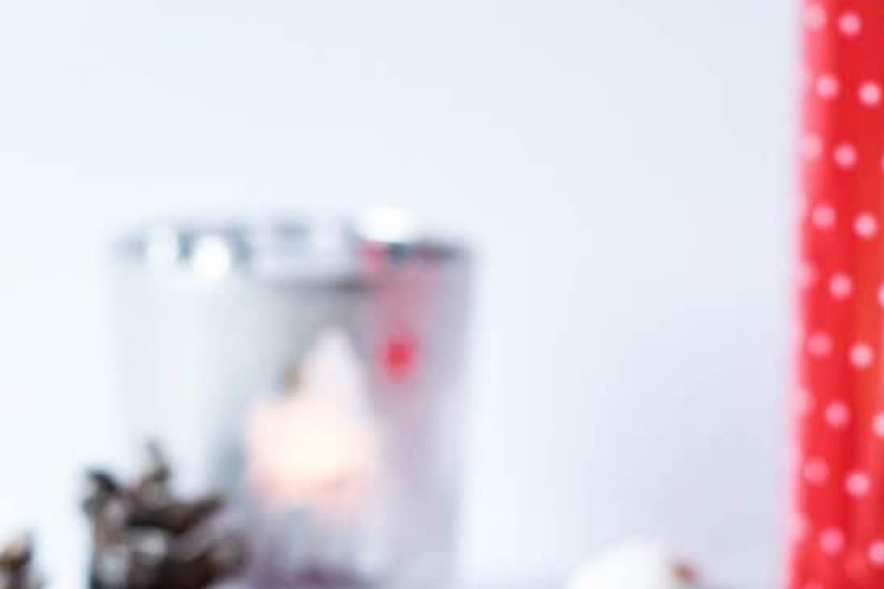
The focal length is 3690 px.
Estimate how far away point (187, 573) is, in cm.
82.5
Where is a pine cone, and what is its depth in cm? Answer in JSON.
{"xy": [158, 572], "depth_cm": 82.3}
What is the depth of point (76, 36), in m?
0.937
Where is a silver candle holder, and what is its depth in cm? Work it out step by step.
Location: (305, 383)
Endpoints: (175, 228), (449, 565)
Size in the image = sqrt((449 - 175)**2 + (565 - 228)**2) = 434 px
True size ~ 10.1 cm
Depth = focal length * true size / size in the image = 3690 * 10.1 / 434 = 85.9 cm
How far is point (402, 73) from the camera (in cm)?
93.0
